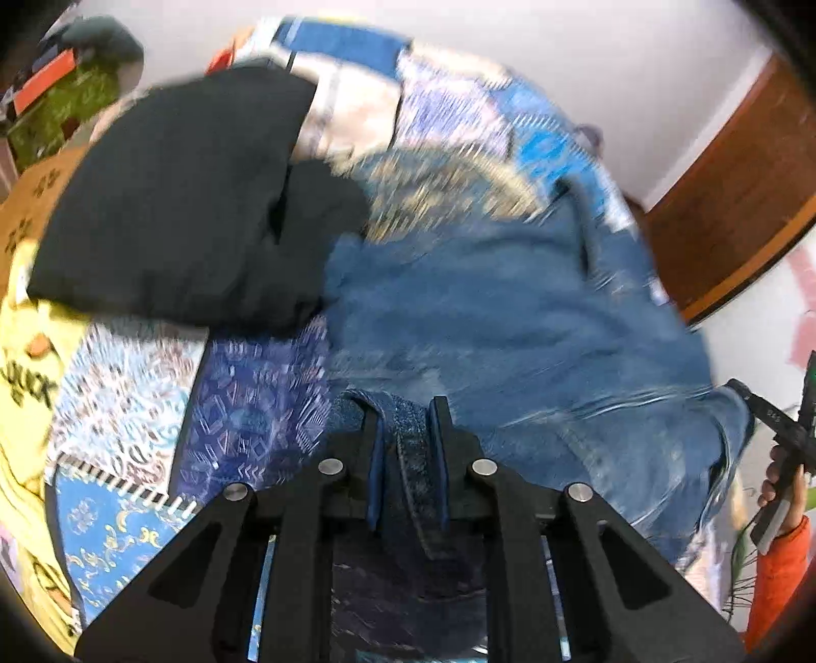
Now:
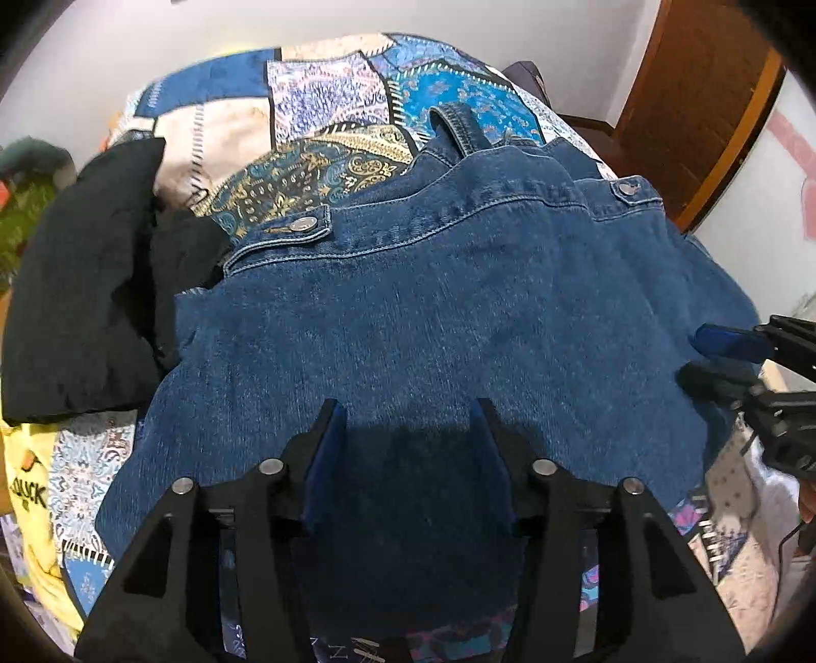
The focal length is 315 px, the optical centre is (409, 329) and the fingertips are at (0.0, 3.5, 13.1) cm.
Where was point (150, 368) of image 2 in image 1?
[287, 296]
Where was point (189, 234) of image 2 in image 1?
[347, 190]
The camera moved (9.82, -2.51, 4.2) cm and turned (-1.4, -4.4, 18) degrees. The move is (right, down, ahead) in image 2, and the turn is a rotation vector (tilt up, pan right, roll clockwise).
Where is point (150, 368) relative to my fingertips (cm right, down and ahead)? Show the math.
In image 1: (287, 296)
Lens distortion: too large to triangulate
Estimated depth: about 14.7 cm
Right of the camera: about -16.4 cm
Down from the camera: about 2.5 cm
From the fingertips = (right, down, depth) - fingertips = (-16.4, 2.5, 14.7) - (0.0, 3.5, 13.1) = (-16.4, -1.0, 1.6) cm
Would closing now pinch that exact spot? no
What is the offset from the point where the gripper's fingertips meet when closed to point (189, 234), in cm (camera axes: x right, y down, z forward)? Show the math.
In image 1: (347, 190)
Lens distortion: too large to triangulate
Estimated depth: about 19.1 cm
Right of the camera: about -17.0 cm
Down from the camera: about -7.3 cm
From the fingertips = (right, down, depth) - fingertips = (-17.0, -7.3, 19.1) - (0.0, 3.5, 13.1) = (-17.0, -10.8, 6.0) cm
Would closing now pinch that exact spot? no
